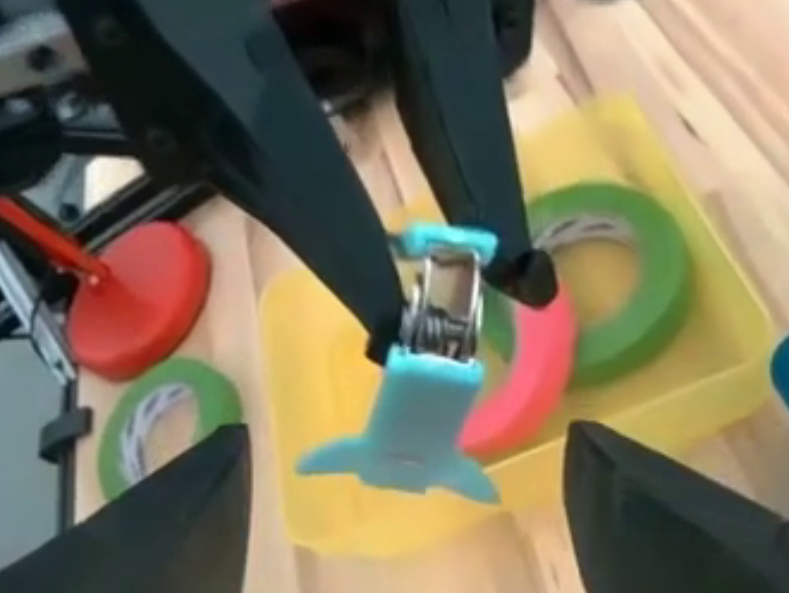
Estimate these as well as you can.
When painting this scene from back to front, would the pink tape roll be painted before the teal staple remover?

yes

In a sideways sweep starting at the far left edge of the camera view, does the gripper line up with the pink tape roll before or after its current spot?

after

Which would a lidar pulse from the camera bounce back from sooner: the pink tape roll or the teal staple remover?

the teal staple remover

